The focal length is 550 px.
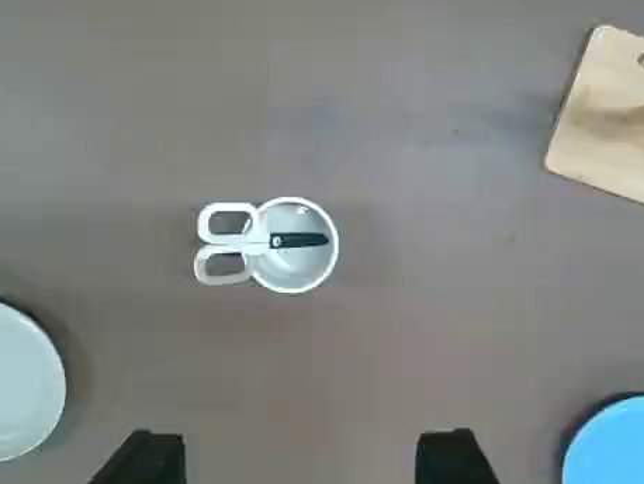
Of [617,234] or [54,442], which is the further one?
[54,442]

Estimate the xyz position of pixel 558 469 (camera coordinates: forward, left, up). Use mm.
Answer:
(645, -292, -280)

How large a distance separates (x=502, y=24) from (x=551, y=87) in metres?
0.086

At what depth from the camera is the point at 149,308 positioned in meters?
0.636

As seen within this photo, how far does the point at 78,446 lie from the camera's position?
661 mm

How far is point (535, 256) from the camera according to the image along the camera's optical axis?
61.4 cm

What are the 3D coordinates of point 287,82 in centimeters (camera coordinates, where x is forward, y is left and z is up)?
(60.0, 3.7, 17.2)

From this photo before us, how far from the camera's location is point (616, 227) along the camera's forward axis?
1.992ft

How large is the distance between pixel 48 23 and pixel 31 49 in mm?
34

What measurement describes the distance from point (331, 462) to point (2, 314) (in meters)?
0.422

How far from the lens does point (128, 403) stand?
65.2cm

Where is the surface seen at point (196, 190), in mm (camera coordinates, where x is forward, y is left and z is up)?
(618, 141, 57)

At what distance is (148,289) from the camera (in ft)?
2.078

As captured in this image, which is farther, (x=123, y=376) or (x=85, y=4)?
(x=123, y=376)

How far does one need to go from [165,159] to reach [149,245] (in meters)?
0.099

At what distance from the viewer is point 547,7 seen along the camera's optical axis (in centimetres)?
58.2

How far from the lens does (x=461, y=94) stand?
59.6cm

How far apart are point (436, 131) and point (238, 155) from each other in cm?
22.0

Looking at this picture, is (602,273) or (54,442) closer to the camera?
(602,273)

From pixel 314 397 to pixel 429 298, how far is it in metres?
0.181

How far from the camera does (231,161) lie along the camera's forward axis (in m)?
0.613
